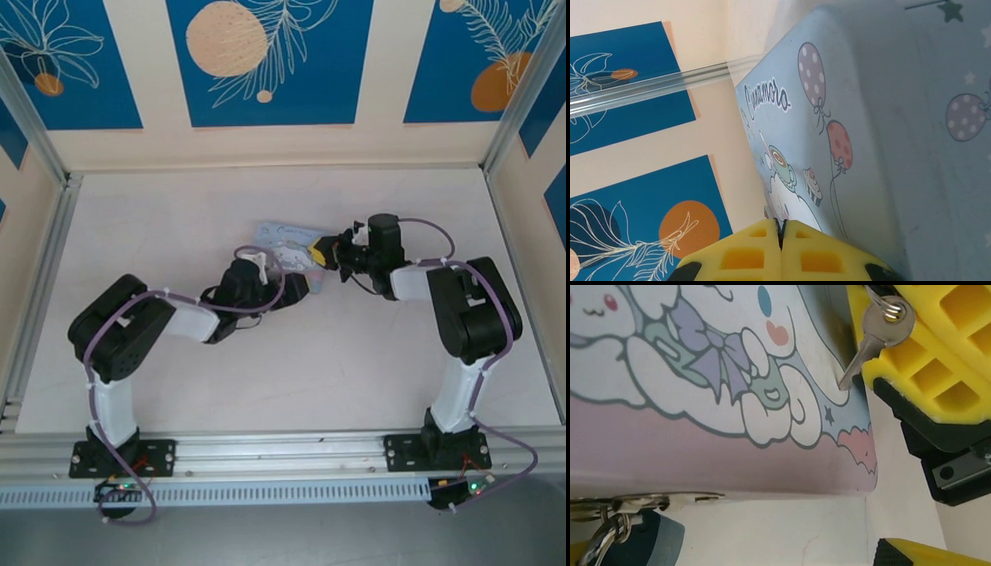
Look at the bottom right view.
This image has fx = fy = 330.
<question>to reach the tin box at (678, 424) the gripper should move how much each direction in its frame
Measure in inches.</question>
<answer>To get to the tin box at (678, 424): 0.4 in to the left, 2.0 in up and 0.8 in back.</answer>
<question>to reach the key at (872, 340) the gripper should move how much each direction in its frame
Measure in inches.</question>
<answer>To get to the key at (872, 340): 1.5 in to the right, 2.1 in up and 1.3 in forward.</answer>
